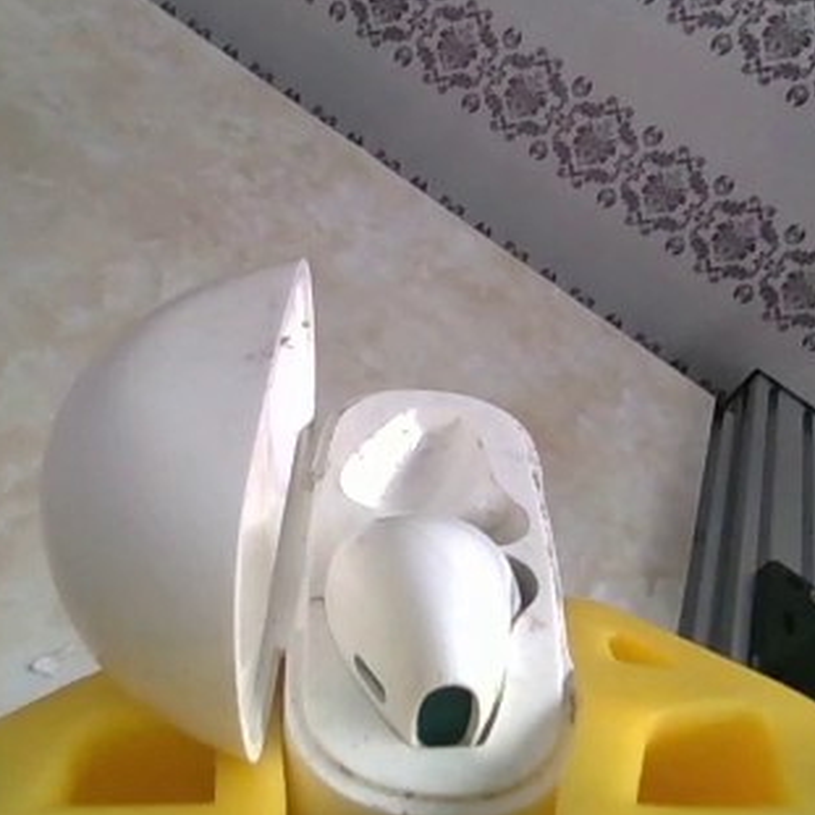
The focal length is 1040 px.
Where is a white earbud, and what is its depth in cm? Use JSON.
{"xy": [417, 590], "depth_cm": 6.7}
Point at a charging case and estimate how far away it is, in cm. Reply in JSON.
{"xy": [203, 499], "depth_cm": 6.3}
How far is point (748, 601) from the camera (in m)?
0.539
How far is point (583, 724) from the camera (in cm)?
6.7
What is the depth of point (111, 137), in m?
0.567
